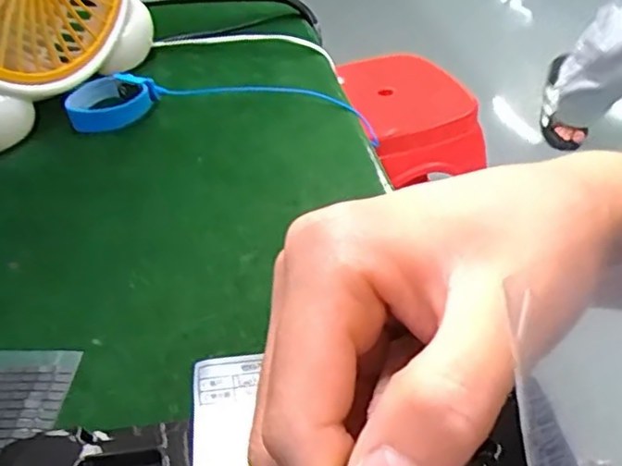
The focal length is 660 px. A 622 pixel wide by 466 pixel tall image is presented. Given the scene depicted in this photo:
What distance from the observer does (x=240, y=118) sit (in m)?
0.490

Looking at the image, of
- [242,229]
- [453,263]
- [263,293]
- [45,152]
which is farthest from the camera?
[45,152]

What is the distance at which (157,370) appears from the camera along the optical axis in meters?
0.316

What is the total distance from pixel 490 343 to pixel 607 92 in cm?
161.8

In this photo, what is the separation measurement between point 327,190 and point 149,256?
0.119 metres

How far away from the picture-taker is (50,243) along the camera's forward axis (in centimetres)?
39.0

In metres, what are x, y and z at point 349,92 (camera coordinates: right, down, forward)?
(0.064, -0.235, 1.105)

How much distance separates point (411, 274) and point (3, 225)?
0.327 m

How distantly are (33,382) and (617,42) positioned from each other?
1.479m

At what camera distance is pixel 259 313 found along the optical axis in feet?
1.105

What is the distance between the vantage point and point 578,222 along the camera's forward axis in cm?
16.3

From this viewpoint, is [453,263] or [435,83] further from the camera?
[435,83]

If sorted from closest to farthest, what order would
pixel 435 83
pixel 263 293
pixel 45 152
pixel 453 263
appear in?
pixel 453 263
pixel 263 293
pixel 45 152
pixel 435 83

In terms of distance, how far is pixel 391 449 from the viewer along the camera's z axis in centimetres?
12.9

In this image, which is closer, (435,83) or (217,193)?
(217,193)

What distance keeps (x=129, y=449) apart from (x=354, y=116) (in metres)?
0.314

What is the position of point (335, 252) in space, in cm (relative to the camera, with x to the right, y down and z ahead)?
(0.6, 0.5, 14.9)

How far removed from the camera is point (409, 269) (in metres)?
0.151

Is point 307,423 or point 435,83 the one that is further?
point 435,83

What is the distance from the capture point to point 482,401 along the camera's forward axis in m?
0.127

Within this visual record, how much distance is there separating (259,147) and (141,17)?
195mm

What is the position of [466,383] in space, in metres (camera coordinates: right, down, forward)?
(0.030, 0.029, 0.128)

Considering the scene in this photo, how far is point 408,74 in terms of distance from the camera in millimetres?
1208
